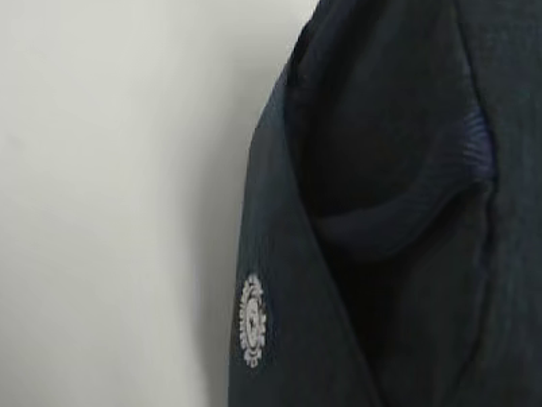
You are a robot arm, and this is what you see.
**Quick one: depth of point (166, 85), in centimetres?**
35.6 centimetres

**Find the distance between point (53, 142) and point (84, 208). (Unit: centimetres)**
4.0 centimetres

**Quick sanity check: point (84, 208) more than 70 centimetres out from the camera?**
Nope

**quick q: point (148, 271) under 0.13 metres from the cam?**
Nope

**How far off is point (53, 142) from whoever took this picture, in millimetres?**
333 millimetres

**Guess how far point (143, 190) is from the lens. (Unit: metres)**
0.330 metres

